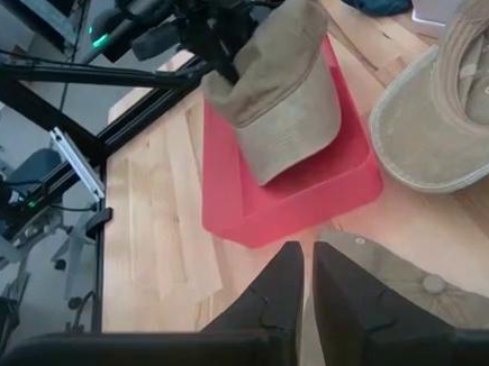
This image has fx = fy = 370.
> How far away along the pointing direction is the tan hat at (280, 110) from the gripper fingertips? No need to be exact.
Approximately 28 cm
